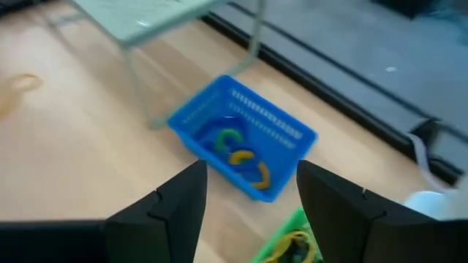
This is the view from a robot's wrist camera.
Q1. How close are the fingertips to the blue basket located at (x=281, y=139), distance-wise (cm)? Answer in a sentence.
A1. The gap from the gripper tips to the blue basket located at (x=281, y=139) is around 23.5cm.

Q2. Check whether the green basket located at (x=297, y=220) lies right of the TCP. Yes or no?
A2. Yes.

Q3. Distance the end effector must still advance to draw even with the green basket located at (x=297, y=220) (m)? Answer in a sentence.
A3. The axial distance from the jaws to the green basket located at (x=297, y=220) is 0.101m.

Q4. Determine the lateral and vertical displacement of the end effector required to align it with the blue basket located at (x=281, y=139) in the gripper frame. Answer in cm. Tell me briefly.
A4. You'd move 5.8cm right and 7.4cm down.

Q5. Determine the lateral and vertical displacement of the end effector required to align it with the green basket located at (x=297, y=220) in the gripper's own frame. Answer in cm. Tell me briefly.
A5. Go 5.6cm right and 11.7cm down.

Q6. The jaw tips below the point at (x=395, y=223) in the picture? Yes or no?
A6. No.

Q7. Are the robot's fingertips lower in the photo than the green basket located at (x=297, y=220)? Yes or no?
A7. No.

